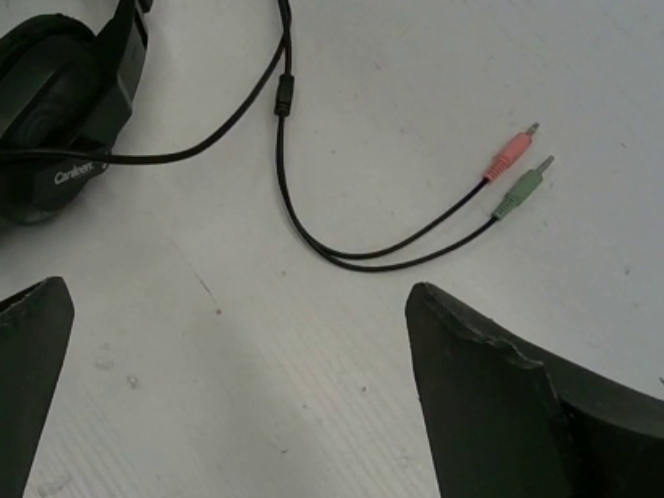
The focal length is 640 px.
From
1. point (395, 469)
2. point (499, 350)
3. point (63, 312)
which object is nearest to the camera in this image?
point (499, 350)

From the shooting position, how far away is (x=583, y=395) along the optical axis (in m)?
0.089

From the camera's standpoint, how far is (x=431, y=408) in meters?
0.136

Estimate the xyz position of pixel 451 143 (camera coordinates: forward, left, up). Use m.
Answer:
(0.329, -0.060, 0.054)

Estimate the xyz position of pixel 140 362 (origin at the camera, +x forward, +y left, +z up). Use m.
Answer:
(0.273, 0.084, -0.050)

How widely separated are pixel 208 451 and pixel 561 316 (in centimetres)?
17.1

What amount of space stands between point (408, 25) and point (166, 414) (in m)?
0.240

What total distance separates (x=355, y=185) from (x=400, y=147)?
1.26 inches

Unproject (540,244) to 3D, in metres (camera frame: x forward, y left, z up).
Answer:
(0.315, -0.099, 0.002)

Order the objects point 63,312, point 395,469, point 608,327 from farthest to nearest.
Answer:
point 608,327, point 395,469, point 63,312

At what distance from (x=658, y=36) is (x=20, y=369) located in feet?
1.231

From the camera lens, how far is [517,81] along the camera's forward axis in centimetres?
34.6

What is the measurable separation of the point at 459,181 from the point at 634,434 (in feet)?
0.853

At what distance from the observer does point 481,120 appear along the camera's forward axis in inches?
13.20

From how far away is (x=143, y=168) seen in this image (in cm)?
30.3

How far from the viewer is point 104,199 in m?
0.296

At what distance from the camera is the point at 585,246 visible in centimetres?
31.8

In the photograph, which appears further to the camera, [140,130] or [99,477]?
[140,130]

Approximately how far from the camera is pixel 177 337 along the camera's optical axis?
27.9 cm

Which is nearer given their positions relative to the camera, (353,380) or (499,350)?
(499,350)

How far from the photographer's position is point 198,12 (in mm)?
337
